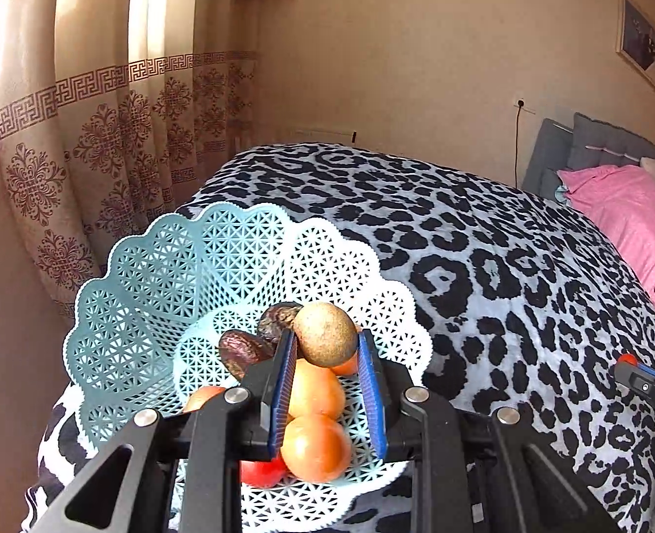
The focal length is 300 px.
depth check: point x=215, y=82 vs point x=114, y=345, which is farther
=> It's point x=215, y=82.
depth check: point x=233, y=83 vs point x=180, y=300, which is farther
=> It's point x=233, y=83.
depth check: point x=273, y=406 vs point x=284, y=234, which is farther
=> It's point x=284, y=234.
how about point x=177, y=340, is it farther than 0.3 m from the camera
Yes or no?
=> no
